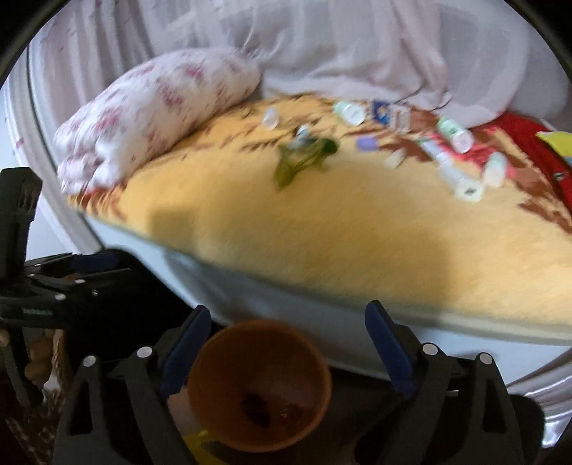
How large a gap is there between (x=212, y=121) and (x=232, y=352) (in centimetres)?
57.1

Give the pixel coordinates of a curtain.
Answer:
[340,47]

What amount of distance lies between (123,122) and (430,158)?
21.25 inches

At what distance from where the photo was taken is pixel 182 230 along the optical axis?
22.6 centimetres

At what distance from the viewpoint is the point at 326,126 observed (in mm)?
378

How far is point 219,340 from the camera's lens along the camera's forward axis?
0.361 metres

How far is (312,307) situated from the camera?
291mm

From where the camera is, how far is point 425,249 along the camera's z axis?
133 mm

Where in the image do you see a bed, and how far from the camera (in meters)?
(321, 229), 0.165 meters

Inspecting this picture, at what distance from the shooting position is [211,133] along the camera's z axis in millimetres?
445

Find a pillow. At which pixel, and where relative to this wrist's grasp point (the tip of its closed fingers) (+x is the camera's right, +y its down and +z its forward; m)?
[154,111], offset (-0.276, -0.318, 0.194)

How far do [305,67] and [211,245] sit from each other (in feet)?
2.252

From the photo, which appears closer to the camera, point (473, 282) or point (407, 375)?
point (407, 375)

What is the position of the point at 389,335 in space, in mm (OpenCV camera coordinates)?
(43, 37, 81)

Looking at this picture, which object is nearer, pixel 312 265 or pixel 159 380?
pixel 159 380

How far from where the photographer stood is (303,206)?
178 mm

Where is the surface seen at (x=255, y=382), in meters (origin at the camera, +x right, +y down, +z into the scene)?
(-0.083, 0.345, 0.484)

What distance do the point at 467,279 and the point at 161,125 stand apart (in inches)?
21.27

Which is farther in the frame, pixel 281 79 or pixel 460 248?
pixel 281 79

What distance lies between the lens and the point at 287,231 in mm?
175
